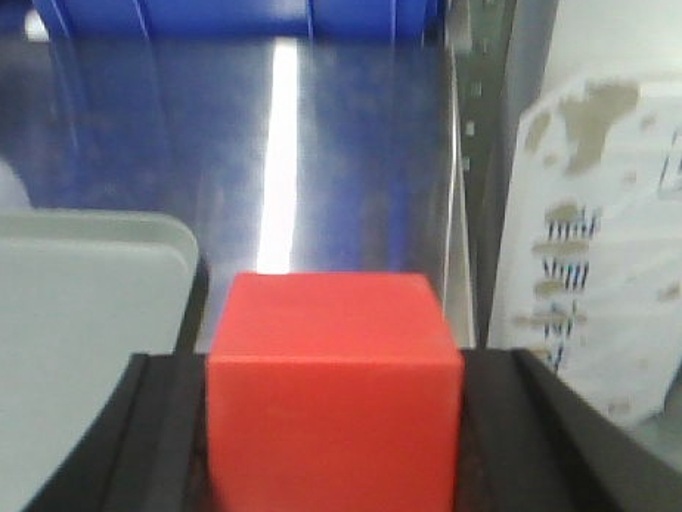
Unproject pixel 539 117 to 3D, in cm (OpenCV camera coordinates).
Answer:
(23.0, -16.1, 84.3)

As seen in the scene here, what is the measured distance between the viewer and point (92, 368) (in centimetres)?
36.4

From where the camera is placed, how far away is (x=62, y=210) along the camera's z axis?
17.64 inches

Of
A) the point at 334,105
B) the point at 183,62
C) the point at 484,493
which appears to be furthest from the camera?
the point at 183,62

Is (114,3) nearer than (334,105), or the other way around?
(334,105)

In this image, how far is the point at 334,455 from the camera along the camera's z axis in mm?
101

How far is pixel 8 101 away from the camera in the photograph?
1.721 ft

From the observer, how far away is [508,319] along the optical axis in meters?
1.089

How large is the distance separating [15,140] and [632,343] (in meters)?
0.940

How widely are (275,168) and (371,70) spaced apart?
4.82 inches

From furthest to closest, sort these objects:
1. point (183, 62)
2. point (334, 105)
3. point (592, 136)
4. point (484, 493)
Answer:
1. point (592, 136)
2. point (183, 62)
3. point (334, 105)
4. point (484, 493)

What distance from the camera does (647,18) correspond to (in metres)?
0.760

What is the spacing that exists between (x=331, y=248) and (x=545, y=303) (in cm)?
71.1

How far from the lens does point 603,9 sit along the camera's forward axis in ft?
2.475

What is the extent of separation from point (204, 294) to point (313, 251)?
0.217ft

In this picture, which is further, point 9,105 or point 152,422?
point 9,105

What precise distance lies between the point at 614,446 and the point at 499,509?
0.62 inches

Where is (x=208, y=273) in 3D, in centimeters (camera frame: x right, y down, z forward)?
(-7.4, 1.0, 41.0)

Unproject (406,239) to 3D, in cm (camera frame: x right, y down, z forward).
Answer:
(3.8, -0.9, 42.2)

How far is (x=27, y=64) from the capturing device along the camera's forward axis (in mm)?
555

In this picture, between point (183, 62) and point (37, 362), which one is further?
point (183, 62)

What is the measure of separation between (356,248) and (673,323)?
841 millimetres

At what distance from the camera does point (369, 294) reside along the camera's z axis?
117 millimetres
